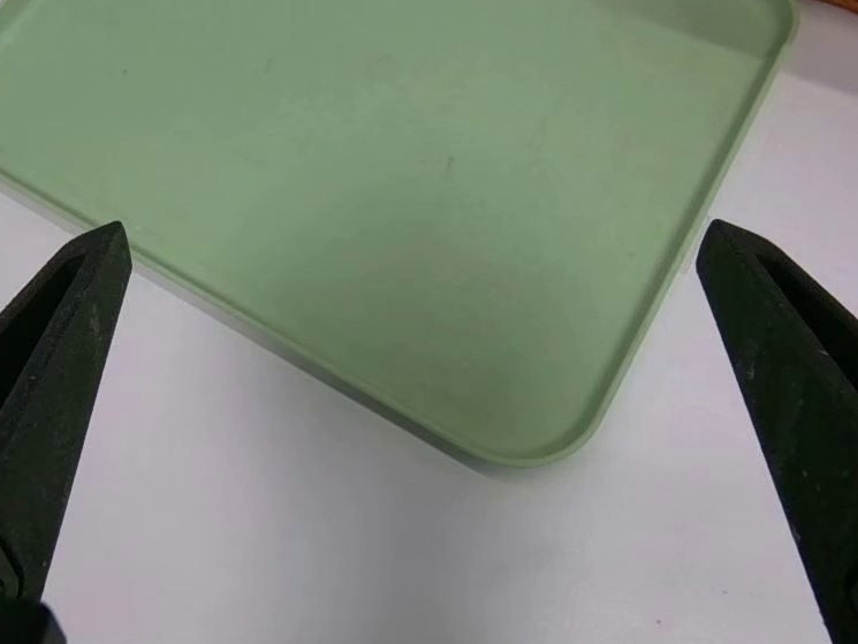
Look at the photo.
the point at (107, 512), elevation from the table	0 mm
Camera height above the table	304 mm
